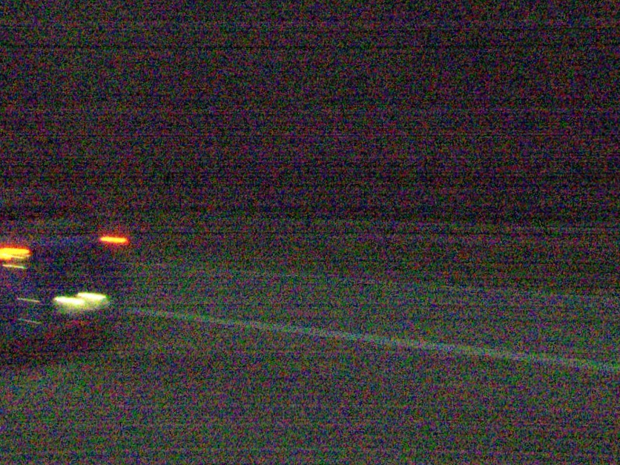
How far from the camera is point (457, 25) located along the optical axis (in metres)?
24.2

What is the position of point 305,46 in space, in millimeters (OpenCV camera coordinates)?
(-134, -5067, 20286)

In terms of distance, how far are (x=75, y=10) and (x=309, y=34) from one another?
31.4 feet

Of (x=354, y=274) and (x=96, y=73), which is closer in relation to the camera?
(x=354, y=274)

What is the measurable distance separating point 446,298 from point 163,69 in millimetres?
14396

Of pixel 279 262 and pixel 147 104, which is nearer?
pixel 279 262

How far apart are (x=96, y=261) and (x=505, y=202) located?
22.4 metres

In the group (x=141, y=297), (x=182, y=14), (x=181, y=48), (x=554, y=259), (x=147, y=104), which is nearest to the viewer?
(x=141, y=297)

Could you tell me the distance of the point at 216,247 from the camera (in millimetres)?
13412

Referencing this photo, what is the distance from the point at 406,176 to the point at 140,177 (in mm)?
7846

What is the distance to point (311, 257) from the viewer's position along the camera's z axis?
40.1 ft

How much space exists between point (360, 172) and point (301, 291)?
10.8 meters

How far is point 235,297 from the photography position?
9.36 metres

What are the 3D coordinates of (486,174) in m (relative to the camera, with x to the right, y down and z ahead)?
(6.19, -2.00, 26.14)

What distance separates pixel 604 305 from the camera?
9182mm

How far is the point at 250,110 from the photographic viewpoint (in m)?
21.8

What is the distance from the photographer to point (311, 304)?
29.1ft

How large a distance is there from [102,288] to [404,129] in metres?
17.3

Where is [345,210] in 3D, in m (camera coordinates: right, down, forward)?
(1.02, -0.63, 21.08)

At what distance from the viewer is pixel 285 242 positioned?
1330 cm

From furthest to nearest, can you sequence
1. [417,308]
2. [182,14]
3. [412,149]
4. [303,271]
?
[182,14] → [412,149] → [303,271] → [417,308]

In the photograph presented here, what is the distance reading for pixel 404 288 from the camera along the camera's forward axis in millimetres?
10402

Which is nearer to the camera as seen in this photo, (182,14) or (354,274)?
(354,274)
